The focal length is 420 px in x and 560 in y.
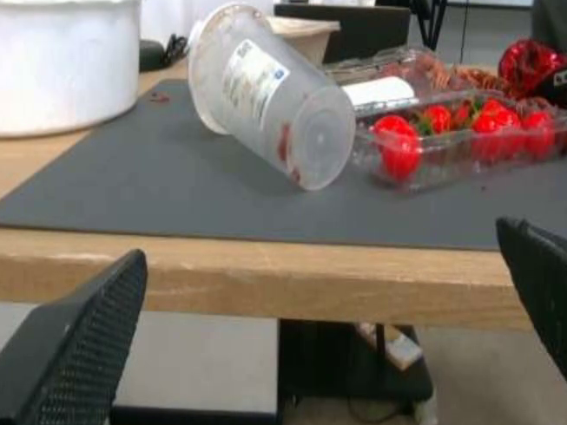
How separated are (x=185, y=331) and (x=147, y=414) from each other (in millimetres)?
219

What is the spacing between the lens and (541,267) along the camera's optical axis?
99mm

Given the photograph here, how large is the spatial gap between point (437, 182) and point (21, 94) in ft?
1.212

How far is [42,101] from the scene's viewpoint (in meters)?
0.391

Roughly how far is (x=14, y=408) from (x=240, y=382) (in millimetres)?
1060

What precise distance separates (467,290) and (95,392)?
0.673 ft

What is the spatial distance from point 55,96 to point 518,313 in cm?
40.0

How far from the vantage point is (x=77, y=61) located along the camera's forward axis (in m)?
0.388

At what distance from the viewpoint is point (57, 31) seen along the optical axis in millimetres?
367

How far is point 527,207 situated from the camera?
0.291 metres

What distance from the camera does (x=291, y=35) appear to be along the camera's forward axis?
0.444 meters

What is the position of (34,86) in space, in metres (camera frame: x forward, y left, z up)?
(0.383, 0.228, 0.087)

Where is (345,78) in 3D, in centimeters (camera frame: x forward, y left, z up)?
(47.1, -6.9, 11.2)

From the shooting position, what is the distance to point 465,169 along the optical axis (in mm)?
333

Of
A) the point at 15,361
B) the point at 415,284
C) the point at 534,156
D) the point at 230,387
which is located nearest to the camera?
the point at 15,361

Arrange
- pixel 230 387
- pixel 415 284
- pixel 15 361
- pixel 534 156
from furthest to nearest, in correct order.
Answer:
pixel 230 387
pixel 534 156
pixel 415 284
pixel 15 361

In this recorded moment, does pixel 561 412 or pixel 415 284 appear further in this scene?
pixel 561 412

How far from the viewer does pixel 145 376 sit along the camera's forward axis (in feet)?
3.583

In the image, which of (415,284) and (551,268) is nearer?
(551,268)

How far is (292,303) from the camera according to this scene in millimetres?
254

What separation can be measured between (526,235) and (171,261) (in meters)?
0.199

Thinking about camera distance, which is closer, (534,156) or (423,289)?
(423,289)

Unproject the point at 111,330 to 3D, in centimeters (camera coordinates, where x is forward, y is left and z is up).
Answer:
(9.5, 3.9, -2.0)
